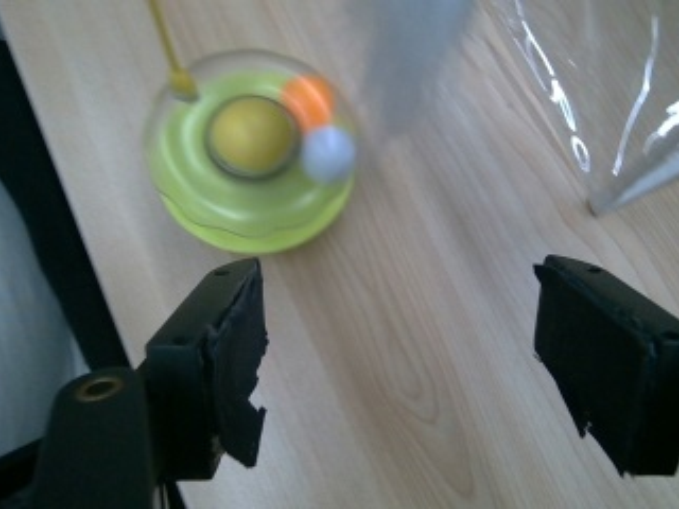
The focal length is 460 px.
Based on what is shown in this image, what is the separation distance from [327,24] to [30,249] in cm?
20.5

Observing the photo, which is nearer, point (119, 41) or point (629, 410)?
point (629, 410)

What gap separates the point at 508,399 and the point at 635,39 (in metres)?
0.218

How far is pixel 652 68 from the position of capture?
9.94 inches

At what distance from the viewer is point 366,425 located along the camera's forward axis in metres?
0.216

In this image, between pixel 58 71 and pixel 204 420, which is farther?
pixel 58 71

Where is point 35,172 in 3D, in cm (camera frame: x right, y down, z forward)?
(-17.8, -4.8, 27.7)

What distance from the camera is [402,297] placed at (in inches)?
8.98

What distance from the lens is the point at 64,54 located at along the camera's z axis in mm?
254

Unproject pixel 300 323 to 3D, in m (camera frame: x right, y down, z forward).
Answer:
(-0.019, 0.034, 0.226)

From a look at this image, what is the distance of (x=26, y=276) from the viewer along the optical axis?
0.807ft

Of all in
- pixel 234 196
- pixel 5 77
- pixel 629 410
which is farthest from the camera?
pixel 5 77

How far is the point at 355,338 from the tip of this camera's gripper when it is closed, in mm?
117

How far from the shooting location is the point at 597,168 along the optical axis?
9.48 inches

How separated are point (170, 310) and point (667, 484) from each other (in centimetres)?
25.3

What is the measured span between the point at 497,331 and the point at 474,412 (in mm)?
41

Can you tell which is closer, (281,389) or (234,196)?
(234,196)

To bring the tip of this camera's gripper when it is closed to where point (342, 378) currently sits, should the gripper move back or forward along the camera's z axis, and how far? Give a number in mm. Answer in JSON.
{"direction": "forward", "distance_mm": 109}

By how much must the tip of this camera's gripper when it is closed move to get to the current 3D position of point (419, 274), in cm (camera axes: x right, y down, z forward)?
(2.6, 0.2, 11.9)

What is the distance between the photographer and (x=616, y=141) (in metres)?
0.244

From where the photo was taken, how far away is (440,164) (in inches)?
9.52

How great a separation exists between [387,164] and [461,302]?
0.081 m

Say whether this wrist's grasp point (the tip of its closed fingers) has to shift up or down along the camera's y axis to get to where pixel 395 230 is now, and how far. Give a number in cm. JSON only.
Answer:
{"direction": "up", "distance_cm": 2.1}

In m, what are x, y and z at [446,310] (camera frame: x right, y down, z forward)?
(0.054, 0.028, 0.227)

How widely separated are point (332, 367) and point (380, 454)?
46 millimetres

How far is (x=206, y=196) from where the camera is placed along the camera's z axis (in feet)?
0.616

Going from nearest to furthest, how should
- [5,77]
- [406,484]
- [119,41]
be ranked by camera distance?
1. [406,484]
2. [119,41]
3. [5,77]
